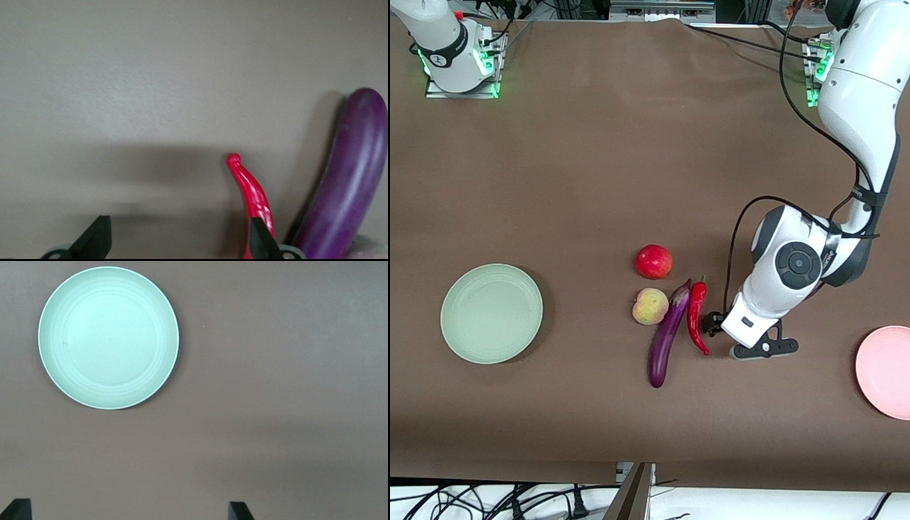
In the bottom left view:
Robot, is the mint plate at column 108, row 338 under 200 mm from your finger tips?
No

